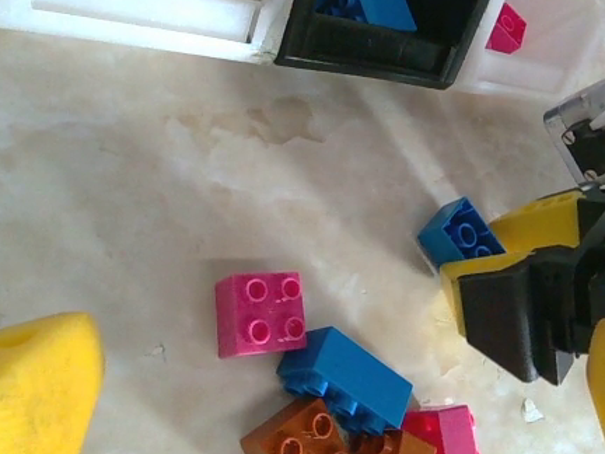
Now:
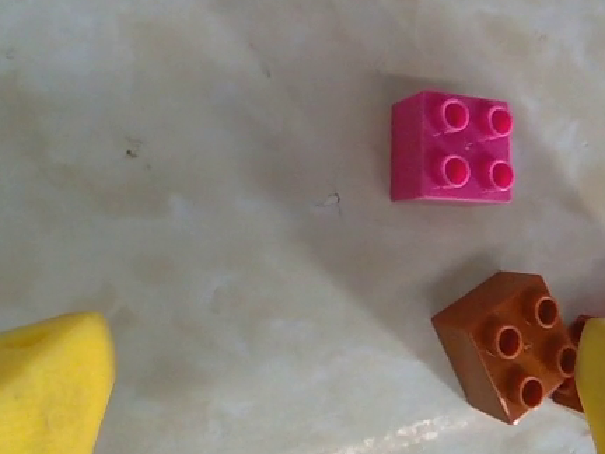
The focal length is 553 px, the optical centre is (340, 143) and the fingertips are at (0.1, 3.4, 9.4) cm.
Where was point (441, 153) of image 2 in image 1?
[248, 319]
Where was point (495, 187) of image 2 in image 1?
[290, 338]
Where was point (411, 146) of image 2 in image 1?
[227, 316]
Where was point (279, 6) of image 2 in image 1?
[121, 204]
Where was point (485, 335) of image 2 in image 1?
[275, 448]
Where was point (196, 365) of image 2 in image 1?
out of view
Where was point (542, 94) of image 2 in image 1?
[329, 256]
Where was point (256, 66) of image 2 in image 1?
[101, 250]
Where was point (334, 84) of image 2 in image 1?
[163, 261]
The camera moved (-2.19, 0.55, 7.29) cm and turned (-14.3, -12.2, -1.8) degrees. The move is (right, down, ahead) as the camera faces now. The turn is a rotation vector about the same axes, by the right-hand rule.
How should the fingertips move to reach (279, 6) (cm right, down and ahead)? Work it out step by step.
Match in image 1: (121, 204)
Lens distortion: small
With the camera's turn undone = (121, 204) rotated by (14.3, 12.2, 1.8) degrees = (249, 60)
Disparity in y = 60 - 6 = 54 px
Pixels from centre = 60 - 143 = -83 px
Depth = (focal length * move down - pixels from centre * move ahead) / disparity = (553 * 0.55 - (-83) * 7.29) / 54 = (304.15 - (-605.07)) / 54 = 909.22 / 54 = 16.8 cm
Right of the camera = (x - centre x) * depth / focal length = (279 - 340) * 16.8 / 553 = -1.9 cm
Down from the camera = (y - centre y) * depth / focal length = (6 - 143) * 16.8 / 553 = -4.2 cm
From the fingertips = (right, down, depth) - fingertips = (-1.9, -4.2, 16.8) - (0.1, 3.4, 9.4) = (-2.0, -7.6, 7.4) cm
Would the fingertips close on that exact spot? no
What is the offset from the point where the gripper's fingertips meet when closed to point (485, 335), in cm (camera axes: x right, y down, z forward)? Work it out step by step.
Match in image 1: (275, 448)
Lens distortion: small
With the camera's turn undone = (275, 448) rotated by (14.3, 12.2, 1.8) degrees = (388, 286)
Disparity in x = 388 - 485 = -97 px
Pixels from centre = 388 - 340 = 48 px
Depth = (focal length * move right - pixels from centre * move ahead) / disparity = (553 * (-2.19) - 48 * 7.29) / (-97) = (-1211.07 - 349.92) / (-97) = -1560.99 / (-97) = 16.1 cm
Right of the camera = (x - centre x) * depth / focal length = (485 - 340) * 16.1 / 553 = 4.2 cm
Down from the camera = (y - centre y) * depth / focal length = (335 - 143) * 16.1 / 553 = 5.6 cm
From the fingertips = (right, down, depth) - fingertips = (4.2, 5.6, 16.1) - (0.1, 3.4, 9.4) = (4.1, 2.2, 6.7) cm
Would the fingertips close on that exact spot? no
